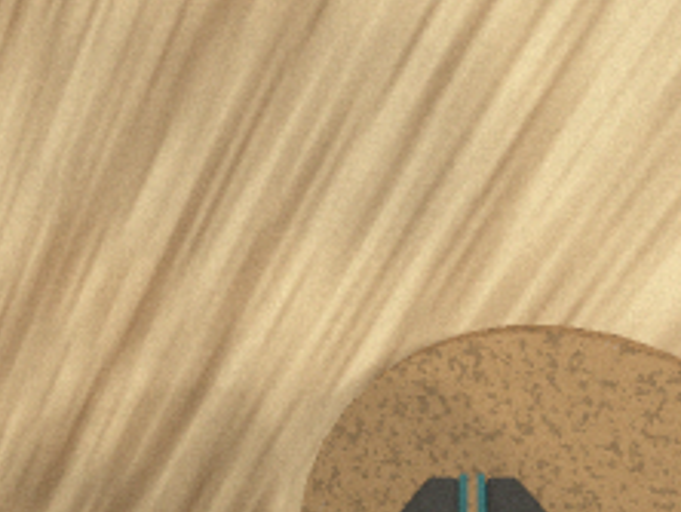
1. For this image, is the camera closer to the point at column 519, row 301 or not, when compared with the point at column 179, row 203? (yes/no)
Yes
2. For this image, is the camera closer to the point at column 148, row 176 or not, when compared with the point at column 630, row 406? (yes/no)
No
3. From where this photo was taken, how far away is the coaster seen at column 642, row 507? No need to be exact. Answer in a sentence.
It's about 13cm away.
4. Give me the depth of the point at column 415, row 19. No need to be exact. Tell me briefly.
Estimated at 13cm.
